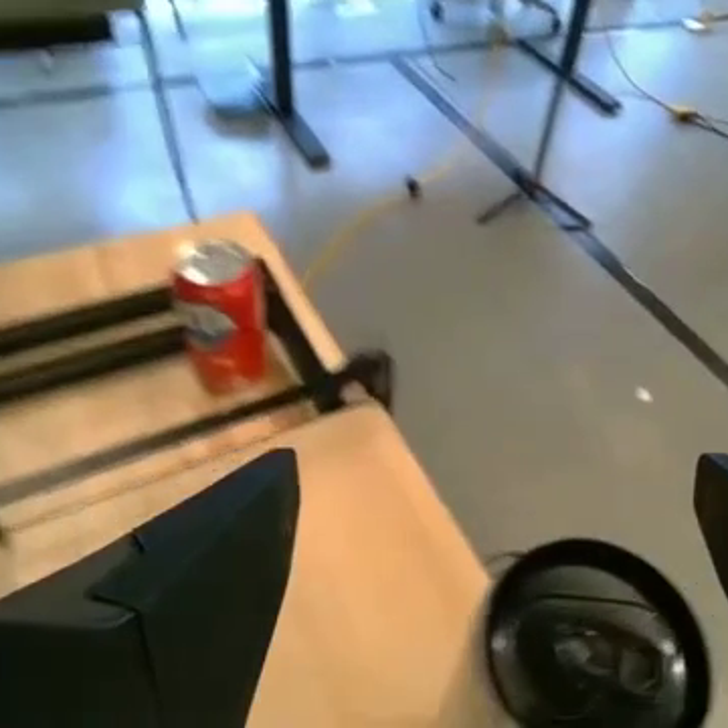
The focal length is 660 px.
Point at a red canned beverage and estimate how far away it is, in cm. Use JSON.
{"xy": [217, 274], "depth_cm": 48.2}
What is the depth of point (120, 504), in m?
0.32
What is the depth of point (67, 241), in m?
1.92
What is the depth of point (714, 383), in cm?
187.5
